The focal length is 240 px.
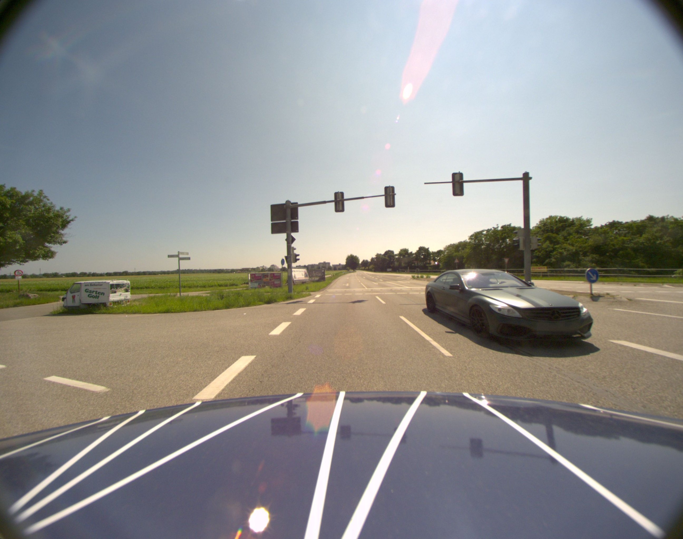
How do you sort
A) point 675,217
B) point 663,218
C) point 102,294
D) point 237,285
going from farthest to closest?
point 663,218, point 675,217, point 237,285, point 102,294

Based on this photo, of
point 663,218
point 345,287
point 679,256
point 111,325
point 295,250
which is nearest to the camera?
point 111,325

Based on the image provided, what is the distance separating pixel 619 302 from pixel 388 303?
333 inches

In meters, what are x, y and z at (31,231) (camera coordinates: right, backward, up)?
(-29.78, -22.92, 3.86)

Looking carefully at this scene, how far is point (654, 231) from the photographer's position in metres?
49.7

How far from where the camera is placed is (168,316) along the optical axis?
10312 millimetres

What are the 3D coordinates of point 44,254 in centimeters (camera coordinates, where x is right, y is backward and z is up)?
(-3086, -2483, 178)

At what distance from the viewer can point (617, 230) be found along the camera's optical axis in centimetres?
5555

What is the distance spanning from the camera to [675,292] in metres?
12.1

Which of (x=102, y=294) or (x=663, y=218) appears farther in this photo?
(x=663, y=218)

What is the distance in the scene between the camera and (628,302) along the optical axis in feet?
29.8

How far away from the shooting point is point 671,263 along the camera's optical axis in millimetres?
43213

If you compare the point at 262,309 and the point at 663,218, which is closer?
the point at 262,309

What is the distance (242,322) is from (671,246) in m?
80.2

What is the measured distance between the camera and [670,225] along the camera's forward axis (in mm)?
46700

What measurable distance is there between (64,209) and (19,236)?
21.2ft

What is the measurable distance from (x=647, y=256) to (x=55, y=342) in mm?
79249

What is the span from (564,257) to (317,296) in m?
61.5

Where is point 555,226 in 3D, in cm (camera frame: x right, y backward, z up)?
(5835, -6578, 1253)

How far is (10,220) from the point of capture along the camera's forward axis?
23.0 meters

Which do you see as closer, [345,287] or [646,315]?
[646,315]

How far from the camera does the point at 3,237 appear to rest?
22.2 meters

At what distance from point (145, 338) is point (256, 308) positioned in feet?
17.1
